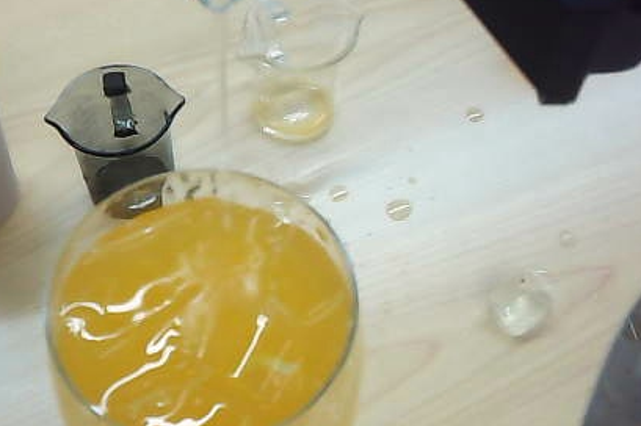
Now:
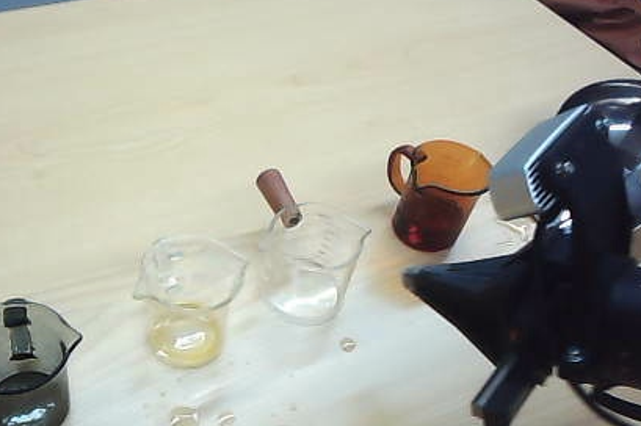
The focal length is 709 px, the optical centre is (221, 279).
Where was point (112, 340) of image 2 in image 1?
[215, 118]
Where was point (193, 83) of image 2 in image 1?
out of view
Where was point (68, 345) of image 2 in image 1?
[170, 110]
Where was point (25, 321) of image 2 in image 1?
[125, 90]
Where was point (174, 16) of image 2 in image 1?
out of view
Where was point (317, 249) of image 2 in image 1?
[439, 14]
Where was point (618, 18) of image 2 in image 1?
out of view
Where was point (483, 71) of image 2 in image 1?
out of view
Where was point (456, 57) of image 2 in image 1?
out of view
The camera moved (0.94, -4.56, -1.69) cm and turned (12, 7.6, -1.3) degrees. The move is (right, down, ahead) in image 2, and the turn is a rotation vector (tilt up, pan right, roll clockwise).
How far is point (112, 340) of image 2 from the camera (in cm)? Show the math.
Same point in image 1: (215, 118)
Lens distortion: small
Without the rotation = (215, 118) rotated by (-12, -7.6, 1.3) degrees = (123, 267)
Disparity in y = 267 − 340 = -73 px
Pixels from centre = 267 − 279 = -12 px
Depth = (focal length × move down − pixels from centre × move ahead) ÷ disparity = (709 × (-4.56) − (-12) × (-1.69)) ÷ (-73) = (-3233.04 − 20.28) ÷ (-73) = -3253.32 ÷ (-73) = 44.6 cm
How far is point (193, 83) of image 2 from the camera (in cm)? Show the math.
Same point in image 1: out of view, so can't triangulate
Estimated depth ≈ 63.9 cm
